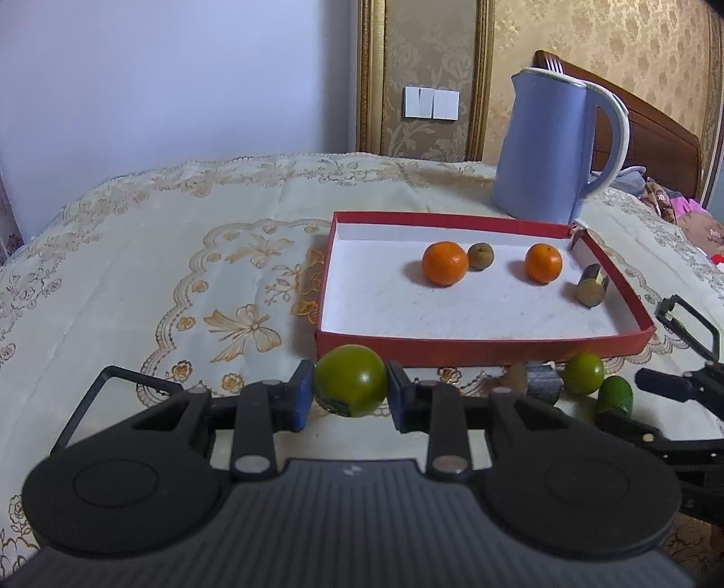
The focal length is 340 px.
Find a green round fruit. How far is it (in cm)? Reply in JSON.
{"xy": [350, 376], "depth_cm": 13.2}
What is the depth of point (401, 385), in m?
0.11
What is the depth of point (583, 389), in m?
0.20
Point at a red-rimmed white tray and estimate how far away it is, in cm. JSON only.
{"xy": [378, 301], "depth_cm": 30.2}
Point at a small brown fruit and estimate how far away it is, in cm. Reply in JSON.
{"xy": [481, 256], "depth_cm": 32.7}
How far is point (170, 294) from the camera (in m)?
0.30
